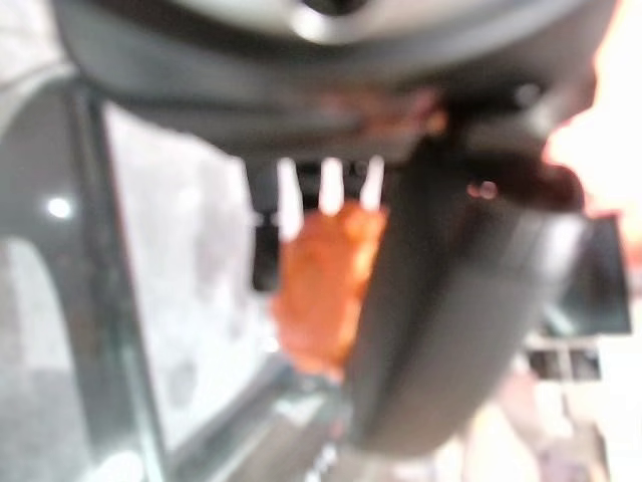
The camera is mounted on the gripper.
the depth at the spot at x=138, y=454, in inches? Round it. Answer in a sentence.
The distance from the camera to the spot at x=138, y=454 is 11 in.
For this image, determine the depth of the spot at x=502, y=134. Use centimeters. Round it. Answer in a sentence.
The spot at x=502, y=134 lies at roughly 5 cm from the camera.
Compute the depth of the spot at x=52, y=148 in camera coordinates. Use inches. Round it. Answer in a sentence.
From where the picture was taken, the spot at x=52, y=148 is about 10 in away.
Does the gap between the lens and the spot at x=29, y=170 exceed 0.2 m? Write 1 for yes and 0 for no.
1
